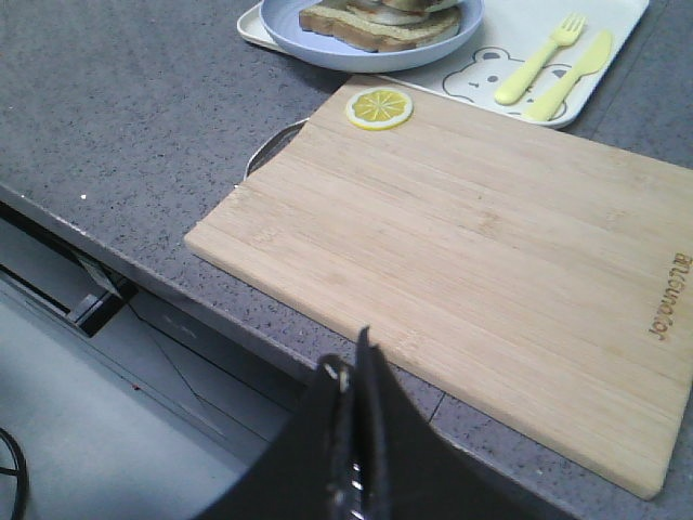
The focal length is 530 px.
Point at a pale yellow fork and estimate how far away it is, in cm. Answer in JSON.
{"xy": [538, 57], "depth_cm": 50.5}
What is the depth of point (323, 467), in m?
0.072
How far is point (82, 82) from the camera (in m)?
0.568
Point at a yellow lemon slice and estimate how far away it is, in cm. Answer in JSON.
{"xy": [380, 108], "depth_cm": 46.5}
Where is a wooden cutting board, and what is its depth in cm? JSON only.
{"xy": [466, 271], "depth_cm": 35.4}
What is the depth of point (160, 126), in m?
0.509
